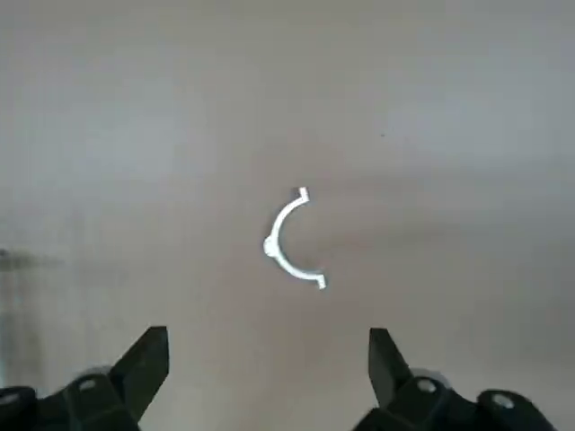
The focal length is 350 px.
Figure out the distance from the fingertips to the small clamp at <271, 245>. Answer in inches. A rough figure will do.
Answer:
14 in
